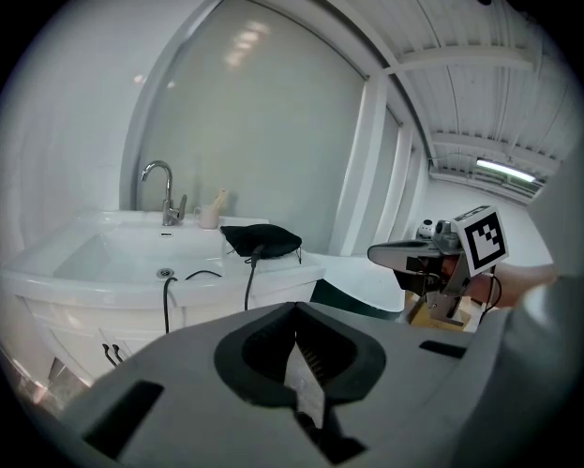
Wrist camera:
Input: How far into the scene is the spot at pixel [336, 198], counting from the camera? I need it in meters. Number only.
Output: 1.329
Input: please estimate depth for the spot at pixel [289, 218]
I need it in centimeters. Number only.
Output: 109.4
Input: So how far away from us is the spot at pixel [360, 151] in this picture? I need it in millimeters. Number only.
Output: 1163
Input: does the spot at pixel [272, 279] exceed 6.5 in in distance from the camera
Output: Yes
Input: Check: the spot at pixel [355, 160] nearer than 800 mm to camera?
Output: No
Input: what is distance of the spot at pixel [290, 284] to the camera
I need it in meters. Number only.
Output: 0.381
